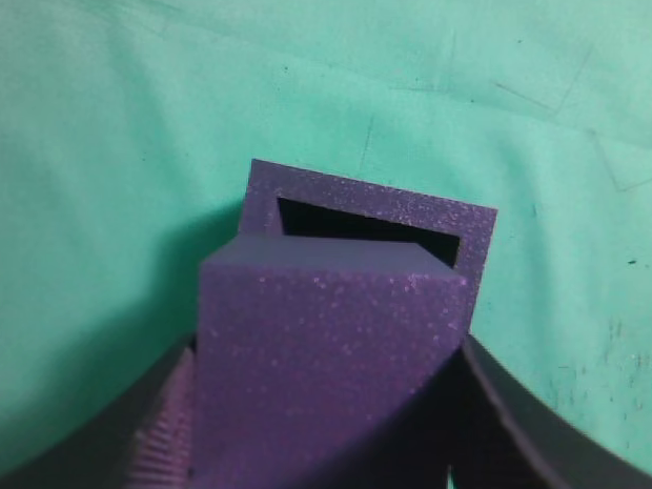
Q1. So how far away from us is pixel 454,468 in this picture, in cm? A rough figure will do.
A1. 11 centimetres, roughly.

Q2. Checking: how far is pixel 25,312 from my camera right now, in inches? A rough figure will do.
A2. Roughly 11 inches from the viewpoint.

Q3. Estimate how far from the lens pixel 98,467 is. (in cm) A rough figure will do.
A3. The camera is 7 centimetres from pixel 98,467.

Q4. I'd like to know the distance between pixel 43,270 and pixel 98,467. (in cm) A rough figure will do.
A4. Close to 24 centimetres.

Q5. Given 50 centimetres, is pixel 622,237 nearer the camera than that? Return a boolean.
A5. true

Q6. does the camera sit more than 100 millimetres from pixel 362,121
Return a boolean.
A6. true

